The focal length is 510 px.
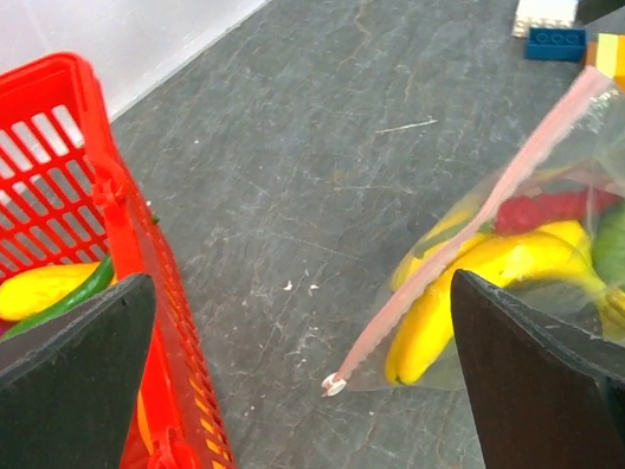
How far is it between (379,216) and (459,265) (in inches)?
8.19

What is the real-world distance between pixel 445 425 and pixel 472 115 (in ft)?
1.107

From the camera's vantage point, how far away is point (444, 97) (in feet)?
1.958

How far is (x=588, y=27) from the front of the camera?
24.34 inches

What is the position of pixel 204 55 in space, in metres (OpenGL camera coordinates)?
(-0.151, 0.250, -0.703)

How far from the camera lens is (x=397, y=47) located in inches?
25.63

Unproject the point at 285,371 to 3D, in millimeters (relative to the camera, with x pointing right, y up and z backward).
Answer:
(-24, -123, -463)

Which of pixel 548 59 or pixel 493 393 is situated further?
pixel 548 59

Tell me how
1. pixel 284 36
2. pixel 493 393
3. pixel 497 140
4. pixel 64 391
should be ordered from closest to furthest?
pixel 64 391, pixel 493 393, pixel 497 140, pixel 284 36

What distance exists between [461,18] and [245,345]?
0.496 metres

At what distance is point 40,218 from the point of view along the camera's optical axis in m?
0.445

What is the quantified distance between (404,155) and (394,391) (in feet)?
0.834

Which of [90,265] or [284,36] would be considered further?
[284,36]

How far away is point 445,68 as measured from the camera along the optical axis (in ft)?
2.034

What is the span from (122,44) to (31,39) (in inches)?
4.37

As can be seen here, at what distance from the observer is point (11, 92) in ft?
1.164

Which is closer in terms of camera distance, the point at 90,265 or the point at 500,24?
the point at 90,265

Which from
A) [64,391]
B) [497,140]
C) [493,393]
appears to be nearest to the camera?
[64,391]

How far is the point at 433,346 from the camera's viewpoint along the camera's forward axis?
31.8 cm

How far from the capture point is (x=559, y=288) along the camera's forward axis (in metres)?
0.349

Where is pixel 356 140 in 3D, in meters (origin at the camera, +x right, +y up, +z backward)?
(0.051, 0.108, -0.584)

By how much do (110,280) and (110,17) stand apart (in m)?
0.351

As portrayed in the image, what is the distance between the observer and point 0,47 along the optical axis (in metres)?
0.549
